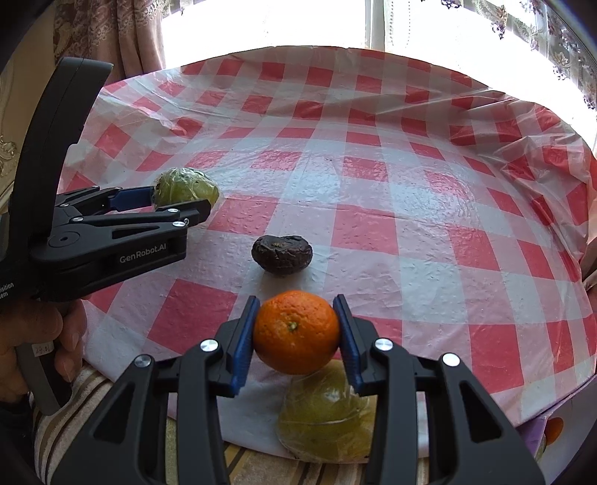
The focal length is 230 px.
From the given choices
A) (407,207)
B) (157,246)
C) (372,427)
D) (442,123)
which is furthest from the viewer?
(442,123)

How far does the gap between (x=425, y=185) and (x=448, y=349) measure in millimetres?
201

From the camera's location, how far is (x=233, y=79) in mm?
432

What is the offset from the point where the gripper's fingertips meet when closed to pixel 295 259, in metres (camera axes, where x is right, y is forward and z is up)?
(-0.003, 0.017, 0.028)

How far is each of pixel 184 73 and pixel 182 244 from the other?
1.981 feet

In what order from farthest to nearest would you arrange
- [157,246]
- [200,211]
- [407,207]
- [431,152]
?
[431,152], [407,207], [200,211], [157,246]

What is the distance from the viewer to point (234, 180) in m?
0.26

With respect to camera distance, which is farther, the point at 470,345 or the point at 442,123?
the point at 442,123

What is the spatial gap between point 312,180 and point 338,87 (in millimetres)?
329

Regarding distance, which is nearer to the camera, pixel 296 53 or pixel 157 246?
pixel 157 246

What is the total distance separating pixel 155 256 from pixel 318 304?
0.08 m

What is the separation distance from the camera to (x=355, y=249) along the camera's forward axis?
18.0cm

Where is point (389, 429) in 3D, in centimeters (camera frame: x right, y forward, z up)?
(2.2, 3.9, -4.5)

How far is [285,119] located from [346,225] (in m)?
0.33

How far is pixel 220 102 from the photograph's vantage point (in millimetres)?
420

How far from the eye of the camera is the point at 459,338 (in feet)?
0.40

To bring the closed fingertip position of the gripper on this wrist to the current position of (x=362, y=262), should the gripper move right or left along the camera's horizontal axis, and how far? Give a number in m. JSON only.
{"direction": "right", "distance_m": 0.048}

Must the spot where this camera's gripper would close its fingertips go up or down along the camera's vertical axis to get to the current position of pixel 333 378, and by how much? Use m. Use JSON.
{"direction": "down", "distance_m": 0.027}

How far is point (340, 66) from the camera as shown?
1.329 feet

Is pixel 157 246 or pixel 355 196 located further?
pixel 355 196

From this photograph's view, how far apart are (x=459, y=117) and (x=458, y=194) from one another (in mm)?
283

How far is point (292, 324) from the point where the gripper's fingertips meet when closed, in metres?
0.04

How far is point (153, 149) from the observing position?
34.1cm

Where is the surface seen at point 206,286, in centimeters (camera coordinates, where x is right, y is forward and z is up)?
(-6.8, 16.1, -3.1)

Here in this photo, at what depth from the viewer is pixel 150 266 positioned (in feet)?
0.32

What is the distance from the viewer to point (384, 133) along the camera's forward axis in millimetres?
367

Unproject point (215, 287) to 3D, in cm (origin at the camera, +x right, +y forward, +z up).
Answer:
(-6.1, 16.0, -3.1)
